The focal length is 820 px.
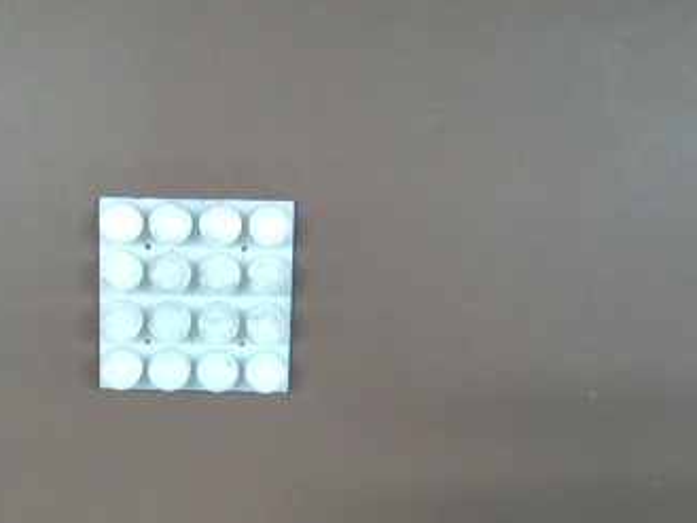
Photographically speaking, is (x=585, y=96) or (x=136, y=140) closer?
(x=136, y=140)

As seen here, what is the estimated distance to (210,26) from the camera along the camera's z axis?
1.753 ft

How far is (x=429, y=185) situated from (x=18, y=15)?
28.6 cm

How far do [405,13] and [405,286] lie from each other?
17.4cm

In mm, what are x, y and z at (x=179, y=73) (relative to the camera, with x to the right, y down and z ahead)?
(-110, -121, 534)

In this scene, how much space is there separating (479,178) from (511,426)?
169 mm

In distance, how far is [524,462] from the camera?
0.577m

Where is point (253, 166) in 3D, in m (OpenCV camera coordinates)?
(-0.064, -0.062, 0.543)

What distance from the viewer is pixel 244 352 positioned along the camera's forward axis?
544 mm

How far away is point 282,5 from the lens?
0.539 metres

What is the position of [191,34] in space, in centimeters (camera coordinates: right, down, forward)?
(-10.1, -14.4, 53.3)

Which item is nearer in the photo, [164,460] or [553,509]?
[164,460]

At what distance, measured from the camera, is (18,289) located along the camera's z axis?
1.729ft

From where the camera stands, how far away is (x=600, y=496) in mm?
585

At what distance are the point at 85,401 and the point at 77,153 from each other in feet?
0.545

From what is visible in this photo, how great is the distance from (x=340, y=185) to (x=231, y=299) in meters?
0.103

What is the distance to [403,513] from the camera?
56.8 cm

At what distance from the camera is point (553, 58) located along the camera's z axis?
56.3cm

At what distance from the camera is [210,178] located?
540mm

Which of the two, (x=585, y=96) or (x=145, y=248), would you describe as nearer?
(x=145, y=248)

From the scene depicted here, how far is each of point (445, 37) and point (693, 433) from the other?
316mm
